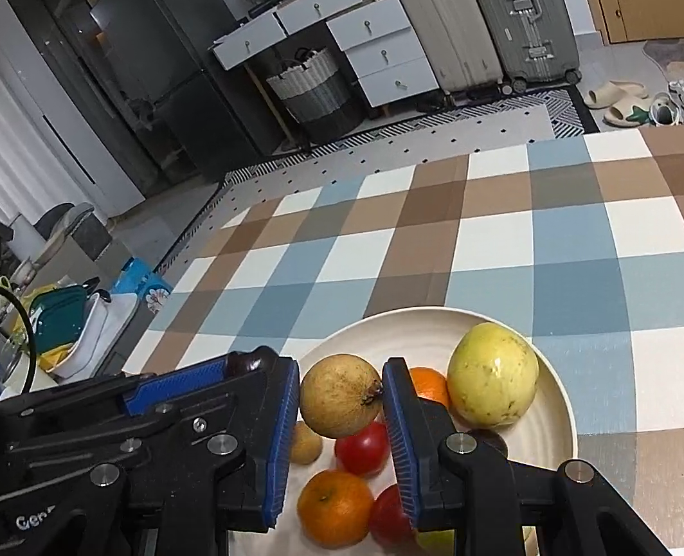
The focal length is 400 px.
So how far away from us is pixel x=348, y=110 in this picture (centimetres)? Just the number.
184
How far from the camera would you say pixel x=383, y=185 is (centimetres)? Just the number.
44
Which would the camera see as farther away: pixel x=49, y=349 or pixel x=660, y=258?
pixel x=49, y=349
Which of pixel x=70, y=33 and pixel x=50, y=109 is the camera farther from?
pixel x=50, y=109
What's the straight distance from pixel x=70, y=33 over to pixel x=383, y=185 (centimetres)? Just the number.
274
Find the real distance, not the image one, between pixel x=348, y=110 and pixel x=50, y=109. Give it in centimetres. Just the number.
245
What depth does the camera see pixel x=108, y=102 at (centimetres)? Just the number.
216
